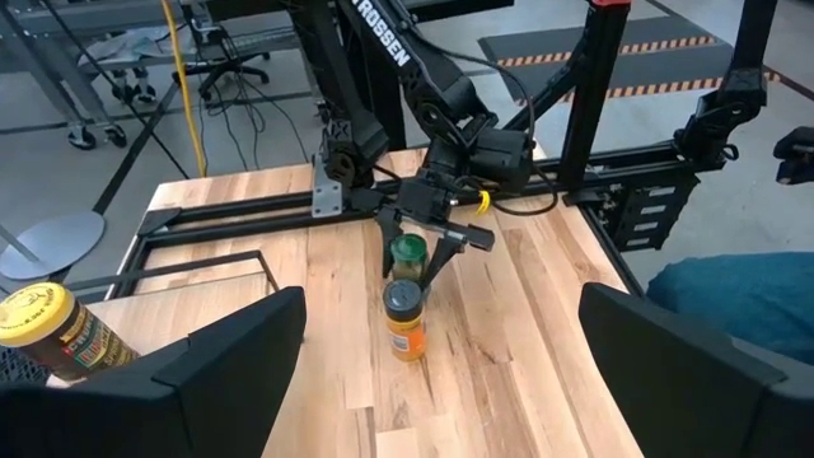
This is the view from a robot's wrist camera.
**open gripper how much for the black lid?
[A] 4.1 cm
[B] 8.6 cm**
A

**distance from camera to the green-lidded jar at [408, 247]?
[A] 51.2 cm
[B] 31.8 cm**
A

